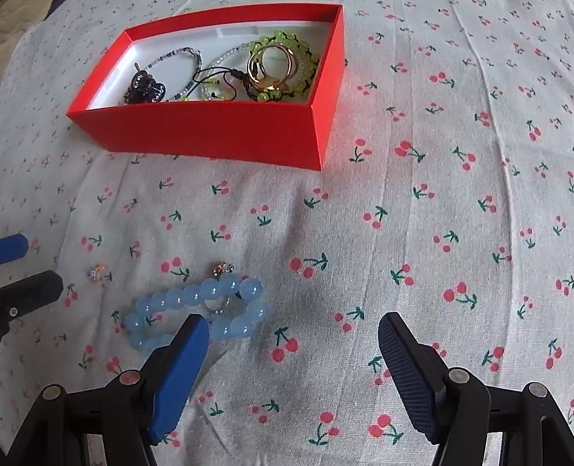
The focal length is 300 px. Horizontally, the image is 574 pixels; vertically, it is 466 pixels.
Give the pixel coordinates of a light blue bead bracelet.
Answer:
(196,300)

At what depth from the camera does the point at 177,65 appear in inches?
6.79

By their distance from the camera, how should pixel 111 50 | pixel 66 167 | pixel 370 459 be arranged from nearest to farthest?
1. pixel 370 459
2. pixel 111 50
3. pixel 66 167

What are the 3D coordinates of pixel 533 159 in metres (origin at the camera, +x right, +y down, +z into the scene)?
(0.163, -0.051, 0.141)

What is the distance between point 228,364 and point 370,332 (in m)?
0.073

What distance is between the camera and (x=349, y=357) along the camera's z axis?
0.422 feet

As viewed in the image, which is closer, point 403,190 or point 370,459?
point 370,459

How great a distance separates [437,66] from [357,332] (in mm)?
193

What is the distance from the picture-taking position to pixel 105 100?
17.6 centimetres

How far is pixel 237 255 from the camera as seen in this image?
0.158 metres

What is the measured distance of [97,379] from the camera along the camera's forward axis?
14.2 cm

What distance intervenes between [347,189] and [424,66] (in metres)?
0.122

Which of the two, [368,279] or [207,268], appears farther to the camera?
[207,268]

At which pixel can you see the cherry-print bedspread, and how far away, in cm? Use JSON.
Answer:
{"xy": [484, 191], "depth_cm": 14.1}

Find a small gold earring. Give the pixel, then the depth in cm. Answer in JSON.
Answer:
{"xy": [96, 272], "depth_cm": 17.1}

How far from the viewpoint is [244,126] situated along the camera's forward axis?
140 mm

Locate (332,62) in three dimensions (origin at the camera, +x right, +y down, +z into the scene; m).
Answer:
(0.024, -0.092, 0.139)

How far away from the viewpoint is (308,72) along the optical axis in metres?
0.143

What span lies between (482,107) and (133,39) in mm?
275

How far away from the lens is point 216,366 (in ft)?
0.455
